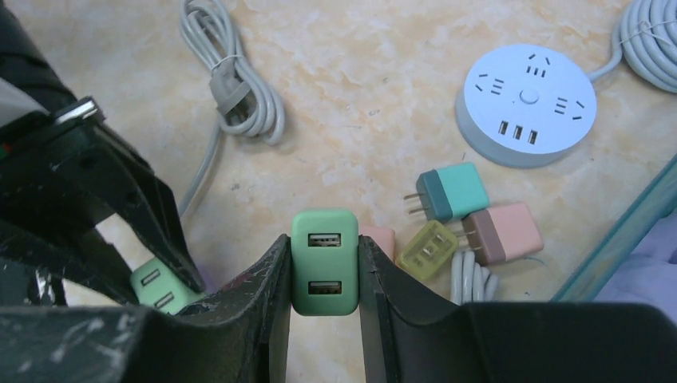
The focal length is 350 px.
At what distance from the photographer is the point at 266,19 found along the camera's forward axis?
0.369m

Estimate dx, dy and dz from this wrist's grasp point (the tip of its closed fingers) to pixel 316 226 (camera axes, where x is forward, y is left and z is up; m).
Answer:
(-0.020, 0.004, 0.008)

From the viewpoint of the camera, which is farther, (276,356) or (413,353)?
(276,356)

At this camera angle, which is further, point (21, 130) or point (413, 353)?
point (21, 130)

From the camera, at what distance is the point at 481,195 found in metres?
0.267

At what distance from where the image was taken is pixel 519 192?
29.3cm

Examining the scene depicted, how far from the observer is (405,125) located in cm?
31.9

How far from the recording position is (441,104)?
0.324 meters

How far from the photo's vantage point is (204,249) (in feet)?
0.961

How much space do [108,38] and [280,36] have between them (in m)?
0.191

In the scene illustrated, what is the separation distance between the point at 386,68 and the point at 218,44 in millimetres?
180

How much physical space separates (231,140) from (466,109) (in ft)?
0.700

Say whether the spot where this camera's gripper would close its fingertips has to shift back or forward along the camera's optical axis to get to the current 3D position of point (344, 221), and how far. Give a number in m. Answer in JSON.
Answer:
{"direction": "back", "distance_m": 0.020}

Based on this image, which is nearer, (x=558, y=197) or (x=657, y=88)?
(x=558, y=197)

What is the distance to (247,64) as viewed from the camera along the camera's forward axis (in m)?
0.326

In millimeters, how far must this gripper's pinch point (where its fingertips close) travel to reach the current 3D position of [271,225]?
157

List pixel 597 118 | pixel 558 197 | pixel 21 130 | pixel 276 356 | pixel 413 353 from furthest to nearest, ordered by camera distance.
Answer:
1. pixel 597 118
2. pixel 558 197
3. pixel 21 130
4. pixel 276 356
5. pixel 413 353

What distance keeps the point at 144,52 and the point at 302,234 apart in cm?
34.7

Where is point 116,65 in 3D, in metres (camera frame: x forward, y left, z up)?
(0.361, 0.235, 0.135)

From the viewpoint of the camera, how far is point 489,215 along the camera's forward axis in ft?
0.859

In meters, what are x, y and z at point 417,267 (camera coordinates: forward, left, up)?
(0.234, -0.054, -0.050)

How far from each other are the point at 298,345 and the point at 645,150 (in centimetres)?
33.9

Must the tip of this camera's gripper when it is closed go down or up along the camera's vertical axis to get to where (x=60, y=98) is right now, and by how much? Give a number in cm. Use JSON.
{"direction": "up", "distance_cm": 7.3}

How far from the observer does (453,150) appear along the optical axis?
30.9 cm

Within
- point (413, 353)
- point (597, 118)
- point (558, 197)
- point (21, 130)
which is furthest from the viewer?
point (597, 118)

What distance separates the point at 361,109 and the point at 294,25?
125 mm

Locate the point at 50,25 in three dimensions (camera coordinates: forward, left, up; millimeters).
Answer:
(384, 324, 189)
